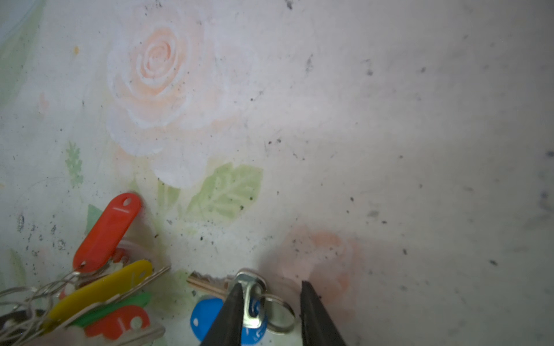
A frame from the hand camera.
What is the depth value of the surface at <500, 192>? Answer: 71 mm
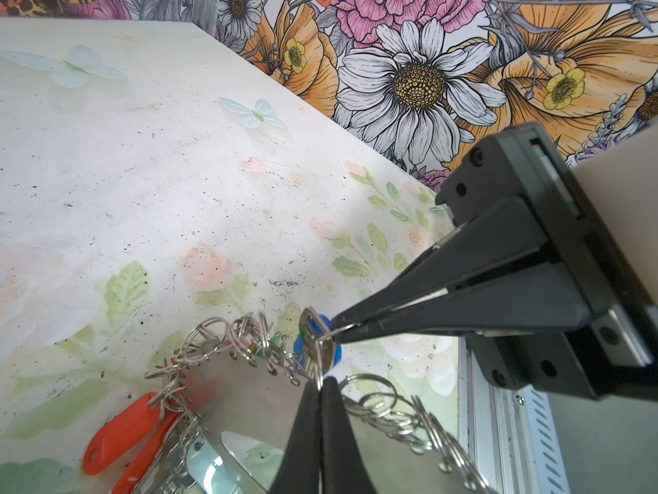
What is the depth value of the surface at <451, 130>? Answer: 600 mm
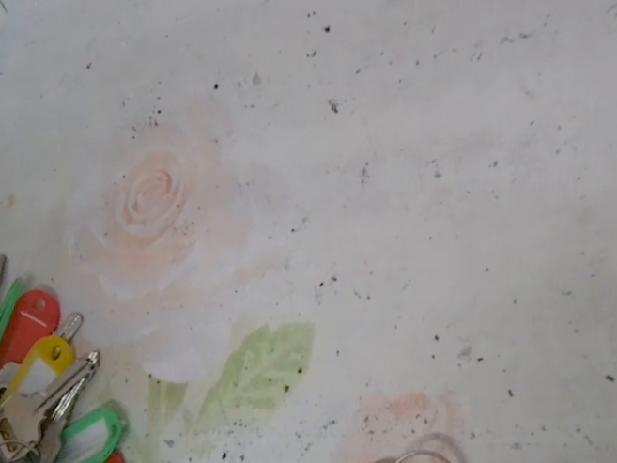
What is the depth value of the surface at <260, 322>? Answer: 232 mm
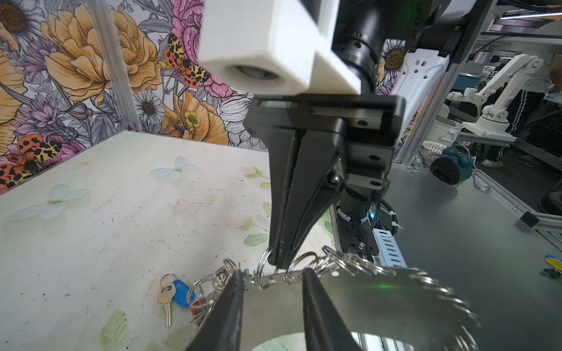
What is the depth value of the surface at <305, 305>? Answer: 89 mm
